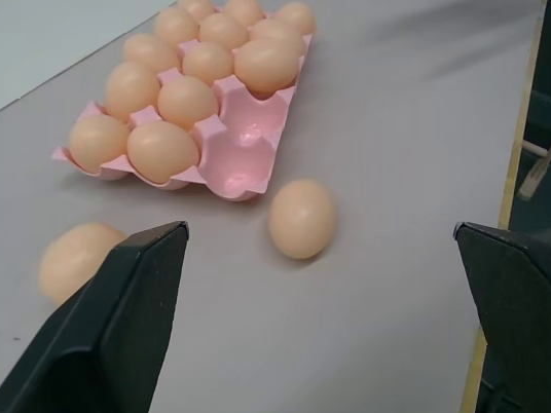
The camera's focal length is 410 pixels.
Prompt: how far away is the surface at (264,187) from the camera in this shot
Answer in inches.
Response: approx. 9.3in

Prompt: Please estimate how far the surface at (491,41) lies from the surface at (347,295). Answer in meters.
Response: approx. 0.342m

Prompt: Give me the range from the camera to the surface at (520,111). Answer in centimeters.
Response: approx. 33.3cm

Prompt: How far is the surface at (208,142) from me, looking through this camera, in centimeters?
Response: approx. 25.9cm

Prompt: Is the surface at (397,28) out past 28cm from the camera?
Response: yep

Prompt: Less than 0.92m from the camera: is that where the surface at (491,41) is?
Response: yep

